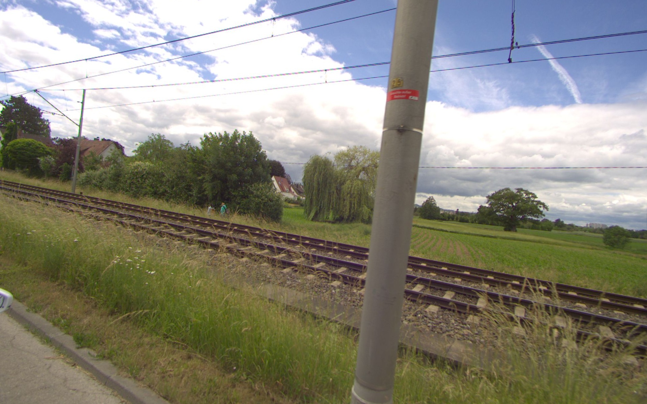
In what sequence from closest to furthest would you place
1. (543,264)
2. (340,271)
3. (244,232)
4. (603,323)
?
1. (603,323)
2. (340,271)
3. (244,232)
4. (543,264)

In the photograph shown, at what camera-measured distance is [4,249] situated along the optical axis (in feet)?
18.0

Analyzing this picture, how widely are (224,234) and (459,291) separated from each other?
8334 millimetres

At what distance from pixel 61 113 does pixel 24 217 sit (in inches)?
1067

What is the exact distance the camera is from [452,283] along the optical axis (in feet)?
26.8

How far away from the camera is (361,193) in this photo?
53138mm

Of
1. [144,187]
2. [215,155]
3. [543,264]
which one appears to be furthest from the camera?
[144,187]

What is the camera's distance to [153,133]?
66.2m

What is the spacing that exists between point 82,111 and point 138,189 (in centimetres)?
927

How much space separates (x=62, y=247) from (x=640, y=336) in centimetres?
934

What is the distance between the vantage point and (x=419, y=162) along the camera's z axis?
66.6 inches

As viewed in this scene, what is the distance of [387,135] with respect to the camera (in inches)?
70.0

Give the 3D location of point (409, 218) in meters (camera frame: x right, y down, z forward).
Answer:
(0.43, 0.03, 1.68)

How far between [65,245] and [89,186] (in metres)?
43.9

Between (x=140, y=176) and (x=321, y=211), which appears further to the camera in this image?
(x=321, y=211)

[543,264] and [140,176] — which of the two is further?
[140,176]

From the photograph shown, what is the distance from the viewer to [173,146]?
219 ft

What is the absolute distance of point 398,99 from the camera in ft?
5.65

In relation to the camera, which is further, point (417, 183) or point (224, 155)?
point (224, 155)

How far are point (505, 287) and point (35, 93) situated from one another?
33612 millimetres

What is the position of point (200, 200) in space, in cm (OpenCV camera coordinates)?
(-1140, -98, 3047)

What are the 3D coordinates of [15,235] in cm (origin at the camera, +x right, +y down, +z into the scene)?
(-615, 46, 661)

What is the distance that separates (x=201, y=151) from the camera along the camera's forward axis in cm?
3004
